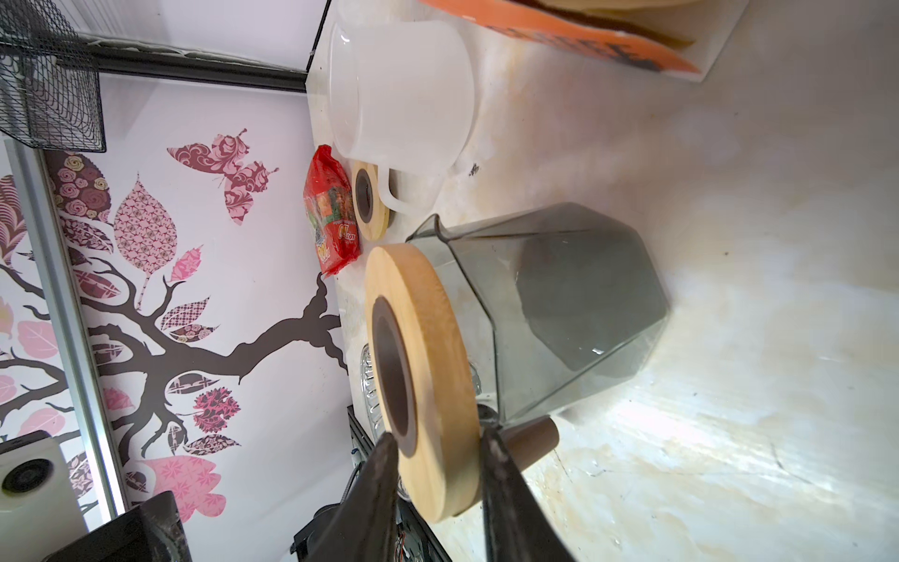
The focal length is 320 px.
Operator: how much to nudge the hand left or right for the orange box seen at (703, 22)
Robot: 100 mm to the right
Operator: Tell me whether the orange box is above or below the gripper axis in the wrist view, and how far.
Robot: 110 mm up
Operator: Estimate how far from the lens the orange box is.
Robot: 115 mm
